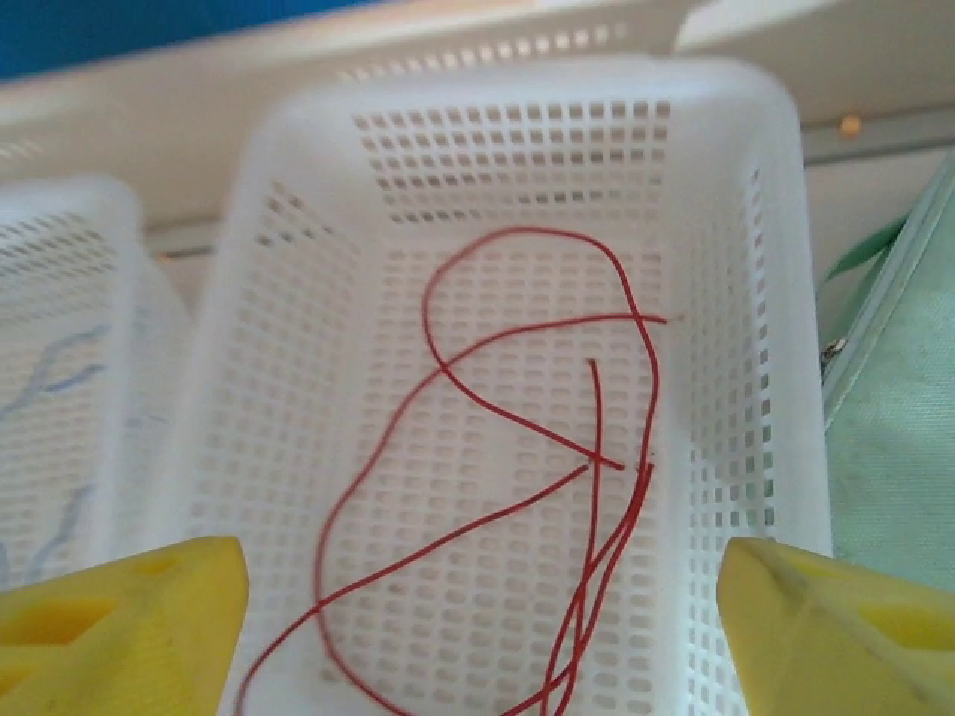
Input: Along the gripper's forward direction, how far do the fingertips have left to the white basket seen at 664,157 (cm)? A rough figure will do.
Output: ~25 cm
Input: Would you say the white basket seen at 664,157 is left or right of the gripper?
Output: right
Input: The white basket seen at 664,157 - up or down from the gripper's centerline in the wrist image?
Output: up
